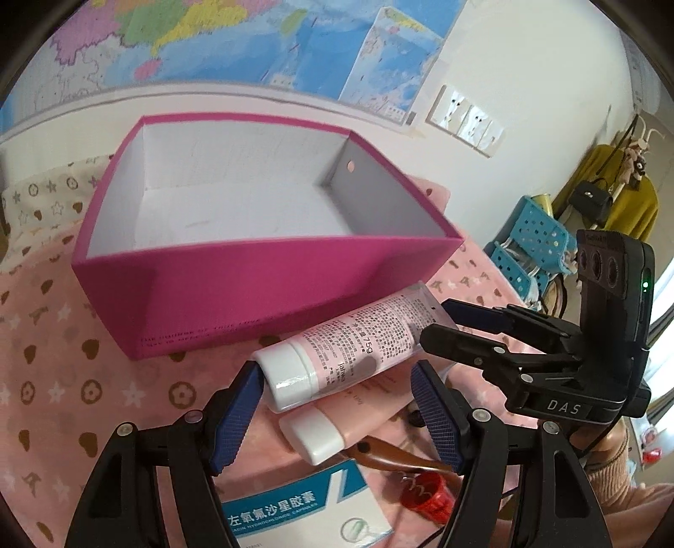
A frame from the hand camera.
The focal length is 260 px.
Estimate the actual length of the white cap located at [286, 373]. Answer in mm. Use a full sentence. The actual length of the white cap located at [286, 373] is close to 30mm.
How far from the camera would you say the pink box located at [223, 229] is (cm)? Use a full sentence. Looking through the camera, the pink box located at [223, 229] is about 26.0cm away.
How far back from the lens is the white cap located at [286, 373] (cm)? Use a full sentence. The camera is separated from the white cap located at [286, 373] by 10.8cm.
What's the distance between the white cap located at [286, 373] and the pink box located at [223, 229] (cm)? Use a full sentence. The direct distance between the white cap located at [286, 373] and the pink box located at [223, 229] works out to 21.4cm.
